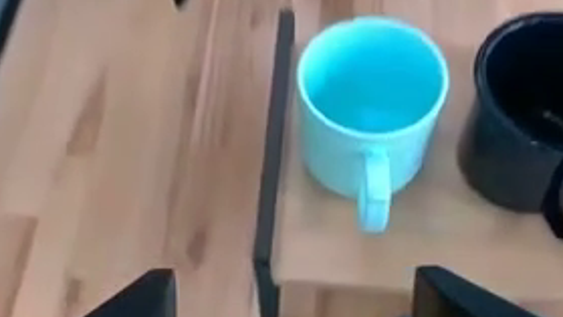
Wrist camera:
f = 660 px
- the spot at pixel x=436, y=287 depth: 0.099 meters
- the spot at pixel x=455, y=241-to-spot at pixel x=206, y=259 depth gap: 0.155 meters
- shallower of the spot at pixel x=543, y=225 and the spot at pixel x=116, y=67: the spot at pixel x=543, y=225
